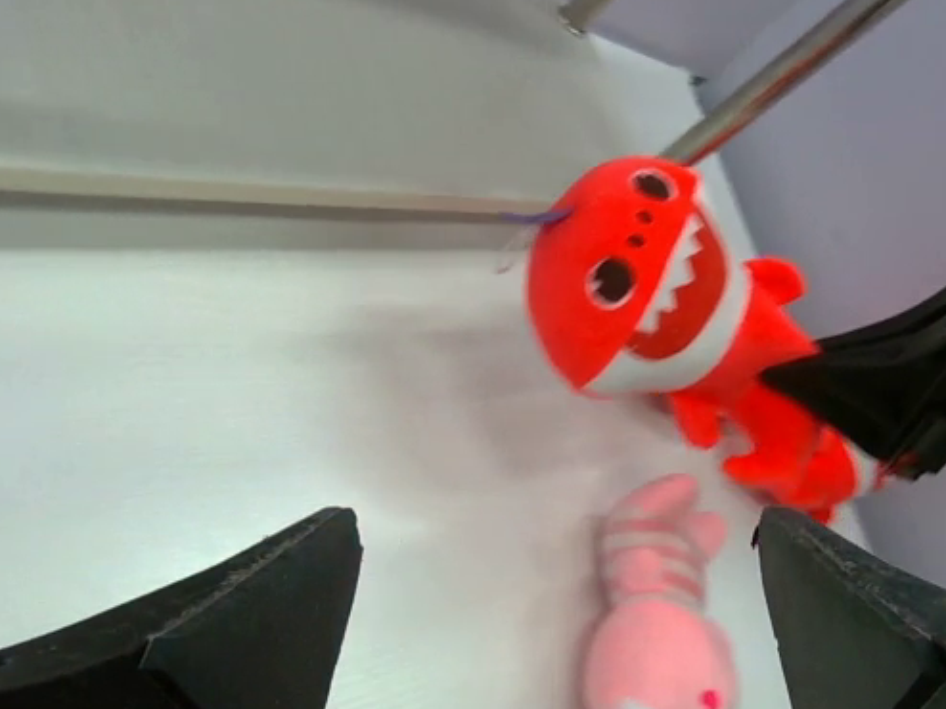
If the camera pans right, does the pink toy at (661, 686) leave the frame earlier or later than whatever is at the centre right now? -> later
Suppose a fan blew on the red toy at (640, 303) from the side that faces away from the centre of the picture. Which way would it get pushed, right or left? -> left
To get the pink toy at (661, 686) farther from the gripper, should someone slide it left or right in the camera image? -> right
